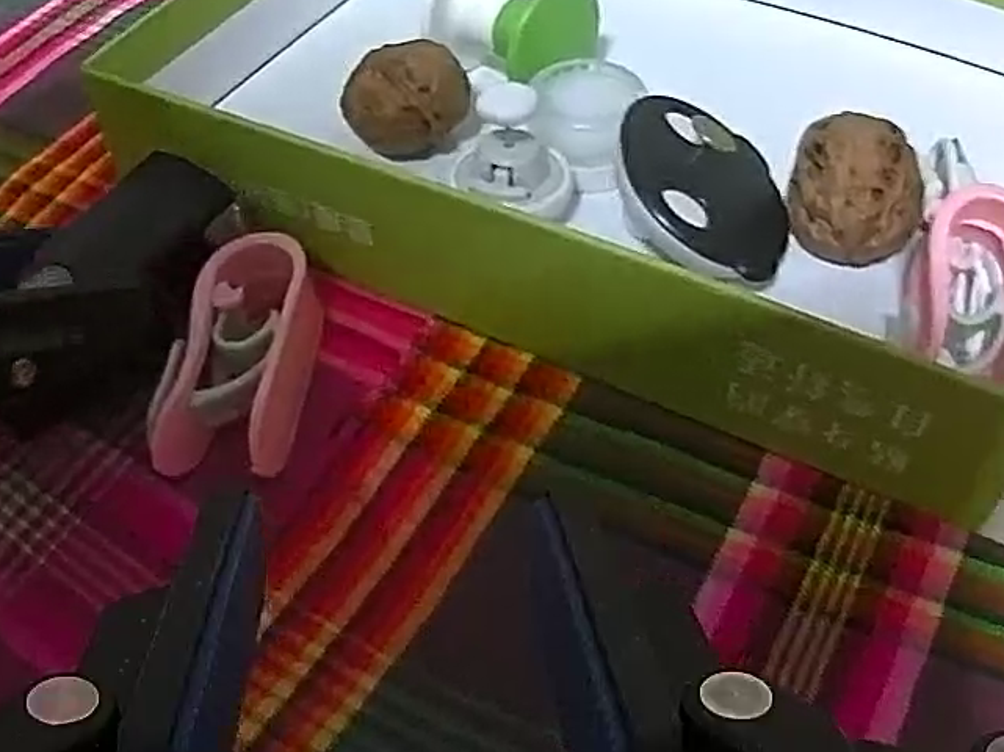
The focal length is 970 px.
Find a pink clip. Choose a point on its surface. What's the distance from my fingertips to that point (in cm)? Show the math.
Where the fingertips would meet: at (396, 536), depth ≈ 12.9 cm
Pink clip: at (240, 362), depth ≈ 17.3 cm
Forward = object depth - fingertip depth = 17.3 - 12.9 = 4.4 cm
Right of the fingertips ≈ -2.8 cm
Down from the fingertips ≈ -2.0 cm
Distance = sqrt(forward^2 + right^2 + down^2) = sqrt(4.4^2 + (-2.8)^2 + (-2.0)^2) = 5.6 cm
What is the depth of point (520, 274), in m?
0.163
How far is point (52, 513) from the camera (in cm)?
16.8
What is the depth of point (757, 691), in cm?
7.6
